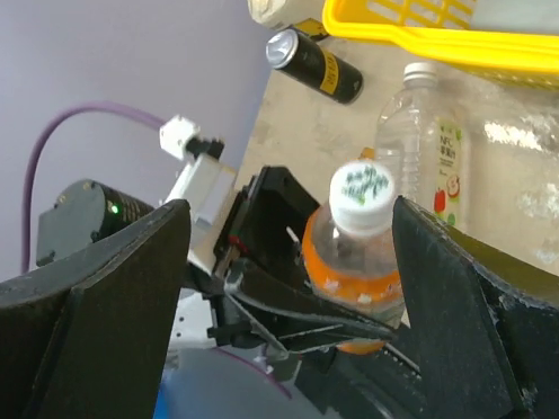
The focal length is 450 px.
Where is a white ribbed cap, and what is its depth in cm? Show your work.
Location: (363, 194)
Opposite edges: (362, 161), (362, 238)
Size in the image = 238 - 161 = 77 px
Actual size ≈ 3.5 cm
Depth = focal length * actual size / size in the image = 450 * 3.5 / 77 = 20.5 cm
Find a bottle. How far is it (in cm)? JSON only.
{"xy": [347, 243], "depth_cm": 22.5}
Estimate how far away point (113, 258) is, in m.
0.09
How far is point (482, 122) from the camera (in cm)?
50.5
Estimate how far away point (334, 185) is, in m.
0.20
